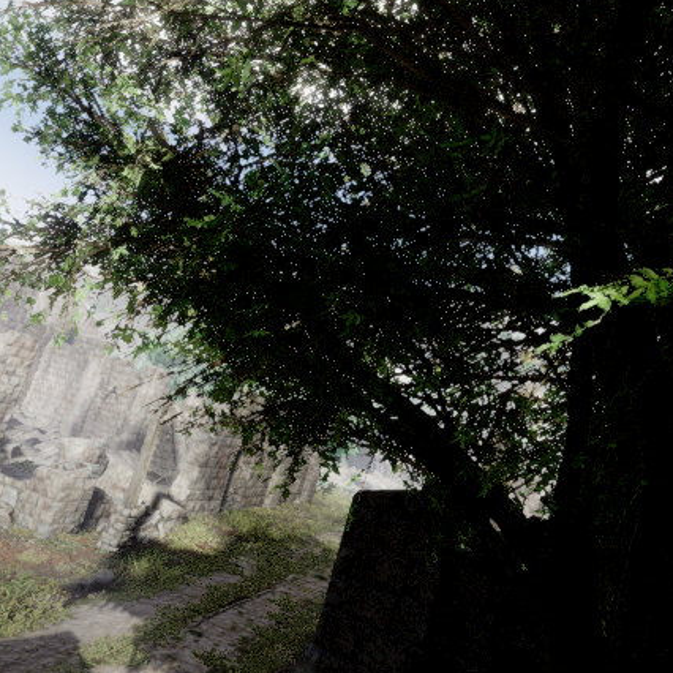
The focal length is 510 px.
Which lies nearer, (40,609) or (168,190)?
(168,190)

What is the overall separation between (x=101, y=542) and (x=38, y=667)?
702 centimetres

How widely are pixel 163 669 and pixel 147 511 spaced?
31.9 feet

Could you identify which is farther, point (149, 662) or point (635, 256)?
point (149, 662)

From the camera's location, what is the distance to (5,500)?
16080 mm

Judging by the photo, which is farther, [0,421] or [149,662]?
[0,421]

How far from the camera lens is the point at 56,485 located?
15.3 metres

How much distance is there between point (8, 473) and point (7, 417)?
445 cm

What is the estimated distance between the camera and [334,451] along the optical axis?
3.49 metres

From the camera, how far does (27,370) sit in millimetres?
18547

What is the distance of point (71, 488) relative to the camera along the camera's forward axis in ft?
51.0

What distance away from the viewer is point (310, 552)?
2065 centimetres

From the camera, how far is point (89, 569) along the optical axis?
13575mm

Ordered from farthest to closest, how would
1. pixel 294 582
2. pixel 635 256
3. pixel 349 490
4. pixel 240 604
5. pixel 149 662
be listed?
pixel 349 490, pixel 294 582, pixel 240 604, pixel 149 662, pixel 635 256

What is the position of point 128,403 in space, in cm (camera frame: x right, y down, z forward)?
(-1354, 433, 3310)

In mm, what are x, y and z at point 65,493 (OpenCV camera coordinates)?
(-8136, 4697, 15359)

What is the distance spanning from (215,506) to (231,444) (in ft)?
9.36

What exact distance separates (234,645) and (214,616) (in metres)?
1.51

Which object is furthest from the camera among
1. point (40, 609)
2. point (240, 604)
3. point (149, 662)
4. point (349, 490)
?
point (349, 490)

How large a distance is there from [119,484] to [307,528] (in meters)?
9.27

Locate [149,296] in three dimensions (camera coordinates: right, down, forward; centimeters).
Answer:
(-220, -48, 594)

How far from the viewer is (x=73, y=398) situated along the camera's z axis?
34.8m

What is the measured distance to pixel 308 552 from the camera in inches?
814
